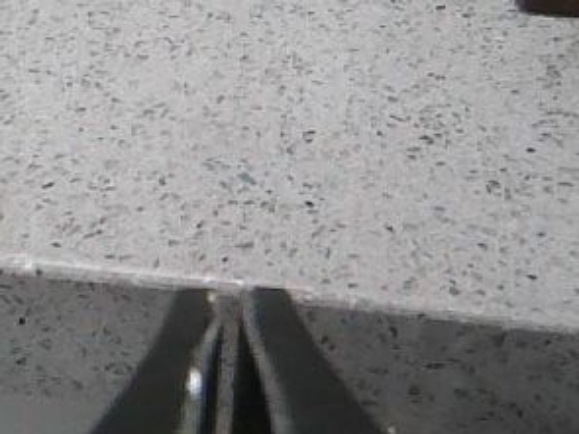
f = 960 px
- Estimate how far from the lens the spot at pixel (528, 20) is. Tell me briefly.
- The camera is 267 millimeters from the spot at pixel (528, 20).
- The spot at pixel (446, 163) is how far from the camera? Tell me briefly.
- I'd say 220 millimeters.
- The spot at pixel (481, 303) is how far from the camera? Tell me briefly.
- Maybe 191 millimeters.
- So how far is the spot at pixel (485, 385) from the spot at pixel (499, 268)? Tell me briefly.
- Somewhere around 23 millimeters.
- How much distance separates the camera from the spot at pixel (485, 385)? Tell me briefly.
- Roughly 199 millimeters.
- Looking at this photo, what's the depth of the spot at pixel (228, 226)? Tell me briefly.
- That's 199 millimeters.
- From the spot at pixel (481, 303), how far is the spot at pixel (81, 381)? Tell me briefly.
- Best guess: 83 millimeters.
